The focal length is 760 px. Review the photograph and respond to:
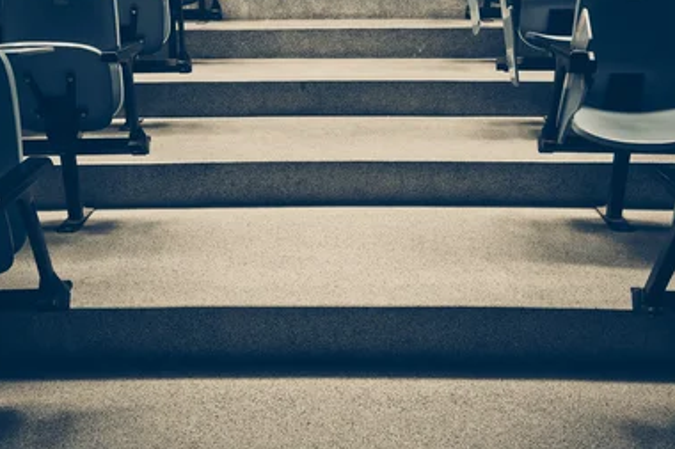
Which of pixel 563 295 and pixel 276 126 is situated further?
pixel 276 126

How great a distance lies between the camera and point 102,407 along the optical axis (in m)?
1.71

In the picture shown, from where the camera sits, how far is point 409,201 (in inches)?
97.2

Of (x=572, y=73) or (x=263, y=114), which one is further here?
(x=263, y=114)

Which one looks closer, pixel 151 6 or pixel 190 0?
pixel 151 6

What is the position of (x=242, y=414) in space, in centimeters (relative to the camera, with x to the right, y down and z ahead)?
(-21, 41, 168)

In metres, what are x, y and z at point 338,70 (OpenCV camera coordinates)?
(0.00, -0.66, 3.22)

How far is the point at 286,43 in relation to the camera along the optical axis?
3.49m

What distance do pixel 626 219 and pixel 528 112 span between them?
2.55 feet

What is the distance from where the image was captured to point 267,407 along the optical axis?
171 cm

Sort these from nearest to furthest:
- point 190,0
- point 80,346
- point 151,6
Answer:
point 80,346
point 151,6
point 190,0

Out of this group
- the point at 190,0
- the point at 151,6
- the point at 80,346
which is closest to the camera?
the point at 80,346

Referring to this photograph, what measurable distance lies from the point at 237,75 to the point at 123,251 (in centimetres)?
122

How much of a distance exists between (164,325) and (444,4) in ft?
8.92

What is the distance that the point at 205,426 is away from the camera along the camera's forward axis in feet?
5.39

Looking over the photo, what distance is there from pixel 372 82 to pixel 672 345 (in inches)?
60.8

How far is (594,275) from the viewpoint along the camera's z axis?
1.95 metres

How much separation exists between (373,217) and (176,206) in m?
0.65

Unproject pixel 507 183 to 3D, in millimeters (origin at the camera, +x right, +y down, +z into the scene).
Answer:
(542, -131, 2441)

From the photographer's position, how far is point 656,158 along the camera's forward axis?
2.54 metres

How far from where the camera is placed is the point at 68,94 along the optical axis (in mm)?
2172

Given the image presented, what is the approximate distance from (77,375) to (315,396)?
0.58 m

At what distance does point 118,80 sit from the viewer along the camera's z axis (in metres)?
2.33
